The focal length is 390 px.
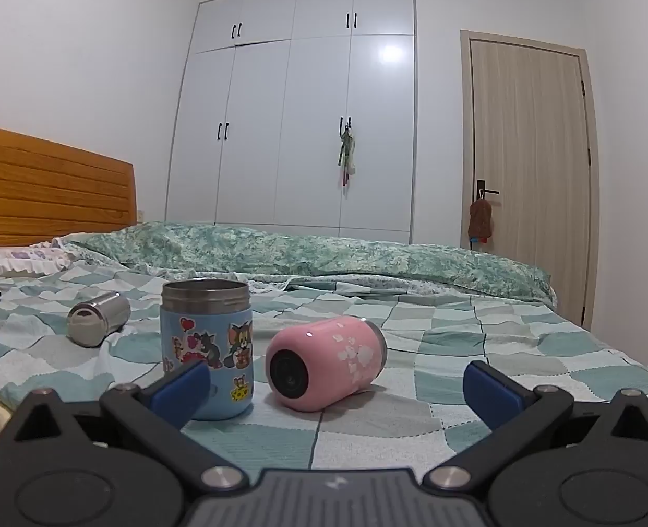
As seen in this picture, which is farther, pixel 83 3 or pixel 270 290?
pixel 83 3

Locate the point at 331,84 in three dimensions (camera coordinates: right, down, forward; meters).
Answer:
(0.043, -1.204, 2.423)

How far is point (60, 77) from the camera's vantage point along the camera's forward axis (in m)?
1.561

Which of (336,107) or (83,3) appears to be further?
(336,107)

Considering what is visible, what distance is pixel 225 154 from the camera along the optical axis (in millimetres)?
2607

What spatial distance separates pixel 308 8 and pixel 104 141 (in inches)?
67.77

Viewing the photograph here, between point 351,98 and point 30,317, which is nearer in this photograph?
point 30,317

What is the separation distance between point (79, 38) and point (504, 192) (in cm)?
273.0

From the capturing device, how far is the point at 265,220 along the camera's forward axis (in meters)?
2.545

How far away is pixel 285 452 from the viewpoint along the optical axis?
24.8cm

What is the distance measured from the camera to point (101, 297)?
0.539 m

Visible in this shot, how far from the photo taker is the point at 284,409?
0.335m

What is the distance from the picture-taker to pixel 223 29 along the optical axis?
2.595 meters

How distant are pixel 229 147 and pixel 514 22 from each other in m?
2.249

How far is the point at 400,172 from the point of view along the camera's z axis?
234.3 cm

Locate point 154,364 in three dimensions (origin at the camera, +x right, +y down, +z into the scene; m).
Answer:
(-0.208, 0.122, 0.431)

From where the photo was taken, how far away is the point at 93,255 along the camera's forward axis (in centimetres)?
131.0

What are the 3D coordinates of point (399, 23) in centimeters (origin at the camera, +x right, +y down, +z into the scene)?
(51.3, -167.9, 230.2)

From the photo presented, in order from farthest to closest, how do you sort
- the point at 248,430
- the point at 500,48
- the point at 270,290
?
the point at 500,48, the point at 270,290, the point at 248,430

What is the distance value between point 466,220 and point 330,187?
2.888 feet

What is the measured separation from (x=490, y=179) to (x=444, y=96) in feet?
2.023

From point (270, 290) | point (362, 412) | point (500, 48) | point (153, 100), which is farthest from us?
point (153, 100)

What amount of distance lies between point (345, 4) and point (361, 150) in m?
1.173
